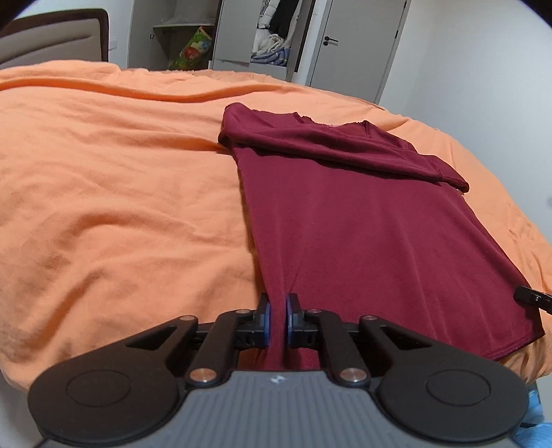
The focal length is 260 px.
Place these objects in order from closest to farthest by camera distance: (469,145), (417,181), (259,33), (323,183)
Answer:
(323,183) → (417,181) → (469,145) → (259,33)

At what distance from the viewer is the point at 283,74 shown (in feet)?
7.526

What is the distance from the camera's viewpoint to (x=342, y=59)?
216.7cm

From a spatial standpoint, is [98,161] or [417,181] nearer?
[98,161]

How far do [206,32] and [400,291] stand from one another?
2908 mm

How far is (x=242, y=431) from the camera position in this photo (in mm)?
46

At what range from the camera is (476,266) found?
0.235 metres

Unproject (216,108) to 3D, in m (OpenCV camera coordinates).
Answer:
(-0.119, -0.259, 0.448)

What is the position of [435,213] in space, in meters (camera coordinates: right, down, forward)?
(0.214, -0.036, 0.302)

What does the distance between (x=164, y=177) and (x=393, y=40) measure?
3.013 meters

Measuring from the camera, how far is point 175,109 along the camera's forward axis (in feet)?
1.169

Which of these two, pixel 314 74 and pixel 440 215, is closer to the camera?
pixel 440 215

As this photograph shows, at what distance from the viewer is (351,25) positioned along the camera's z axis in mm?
1866

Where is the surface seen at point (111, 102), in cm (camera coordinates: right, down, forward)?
(-24.6, -20.4, 28.2)

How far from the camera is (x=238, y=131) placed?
0.300 m

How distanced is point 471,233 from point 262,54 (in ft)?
8.880

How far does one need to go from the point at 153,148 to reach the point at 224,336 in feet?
0.866

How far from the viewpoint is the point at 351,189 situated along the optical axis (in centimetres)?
28.3

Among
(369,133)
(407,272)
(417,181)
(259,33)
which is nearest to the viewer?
(407,272)

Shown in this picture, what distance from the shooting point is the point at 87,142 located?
209 mm

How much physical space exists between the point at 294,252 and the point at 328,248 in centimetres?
3.2

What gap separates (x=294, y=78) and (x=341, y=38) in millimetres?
694

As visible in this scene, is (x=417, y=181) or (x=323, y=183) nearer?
(x=323, y=183)
